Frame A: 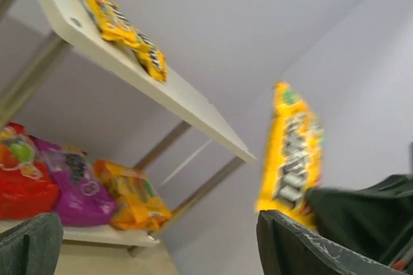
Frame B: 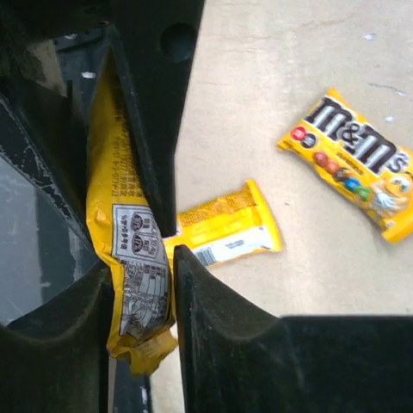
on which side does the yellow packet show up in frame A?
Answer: Left.
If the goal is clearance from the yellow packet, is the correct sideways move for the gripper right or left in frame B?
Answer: Left.
